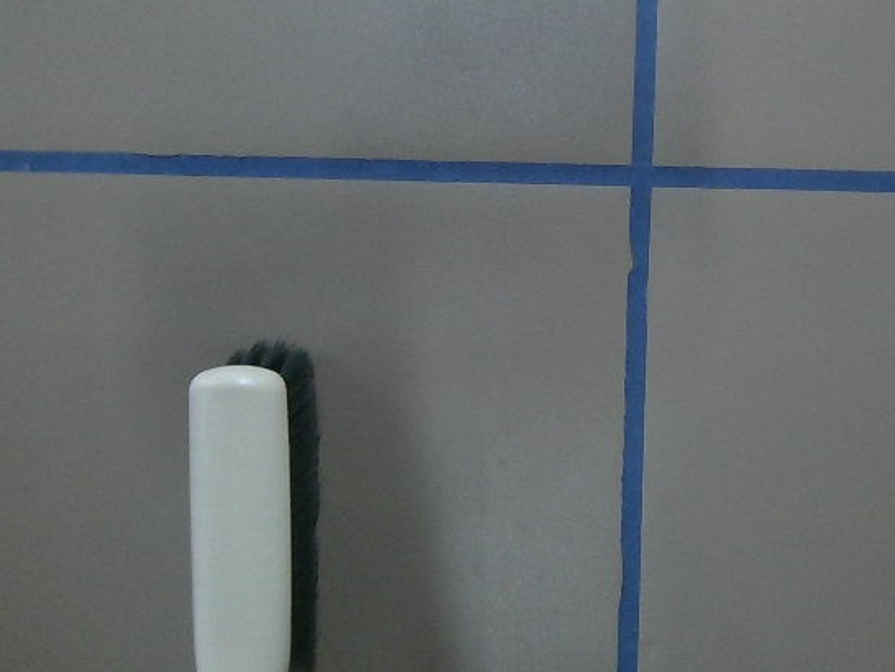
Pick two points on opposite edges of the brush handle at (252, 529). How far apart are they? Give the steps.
Actual span ≈ 3.8 cm
Edge pixels: (191, 531), (288, 529)
Apparent span = √((288 - 191)² + (531 - 529)²) = 97 px
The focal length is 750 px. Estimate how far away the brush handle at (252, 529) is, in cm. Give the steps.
Distance = focal length · actual span / apparent span = 750 · 3.8 / 97 = 29.4 cm
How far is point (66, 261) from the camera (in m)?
0.35
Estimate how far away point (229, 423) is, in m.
0.30
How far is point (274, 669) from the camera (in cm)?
30.8
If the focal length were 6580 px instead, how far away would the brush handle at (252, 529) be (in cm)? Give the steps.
Distance = focal length · actual span / apparent span = 6580 · 3.8 / 97 = 257.8 cm
